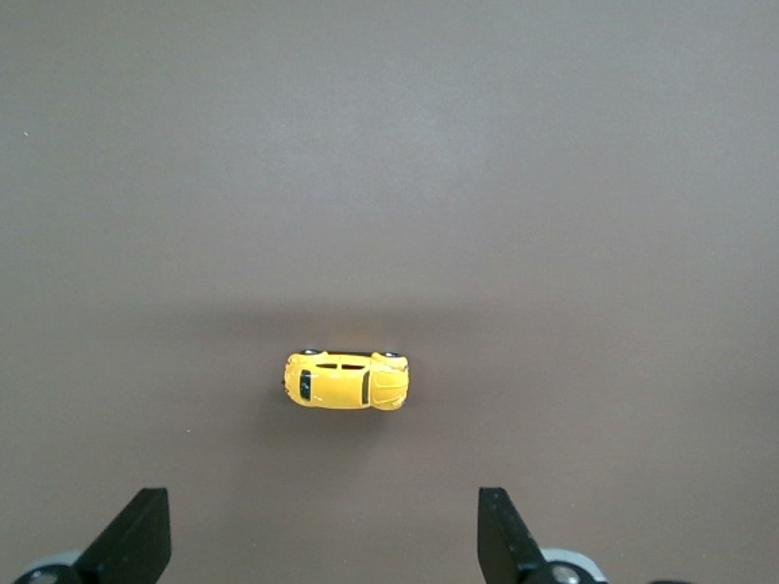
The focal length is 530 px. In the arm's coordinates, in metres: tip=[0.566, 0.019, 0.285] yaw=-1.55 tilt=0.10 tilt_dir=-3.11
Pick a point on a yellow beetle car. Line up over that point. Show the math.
Yellow beetle car: pixel (321, 379)
Going straight down, the gripper lands at: (345, 310)
Offset right in the picture ≈ -0.019 m
Offset up in the picture ≈ -0.049 m
Picture right, in the arm's axes = (cos(yaw), sin(yaw)) = (cos(-1.55), sin(-1.55)) = (0.021, -1.000)
Picture up, in the arm's axes = (-sin(yaw), cos(yaw)) = (1.000, 0.021)
Move = offset right × picture right + offset up × picture up = -0.019 × (0.021, -1.000) + (-0.049) × (1.000, 0.021) = (-0.049, 0.018) m
New position = tip + move = (0.566, 0.019) + (-0.049, 0.018) = (0.517, 0.037) m
Length of the move = √((-0.049)² + 0.018²) = 0.052 m
Lined up before moving (within 0.02 m)? 0.052 ≥ 0.02, so no
